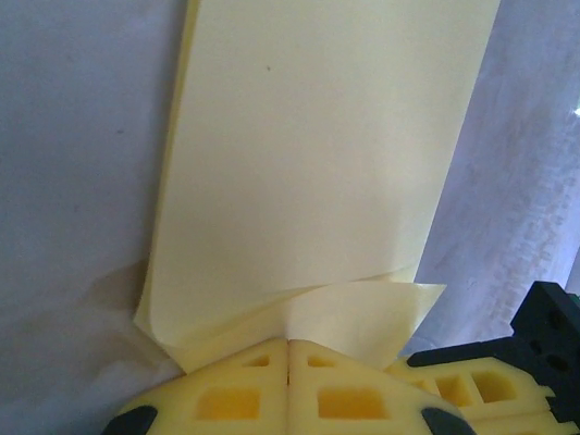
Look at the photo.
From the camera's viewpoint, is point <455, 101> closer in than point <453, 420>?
no
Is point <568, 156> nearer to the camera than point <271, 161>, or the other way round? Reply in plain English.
Pretty sure it's point <271, 161>.
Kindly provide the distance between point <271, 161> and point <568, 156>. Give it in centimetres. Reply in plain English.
Best guess: 29.5 cm.
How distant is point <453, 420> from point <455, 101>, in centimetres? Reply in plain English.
Best guess: 8.6 cm.
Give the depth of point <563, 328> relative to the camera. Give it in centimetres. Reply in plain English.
Maybe 14.3 cm.
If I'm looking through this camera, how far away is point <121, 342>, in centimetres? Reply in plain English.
About 6.3 cm.
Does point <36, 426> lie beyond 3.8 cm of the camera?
yes
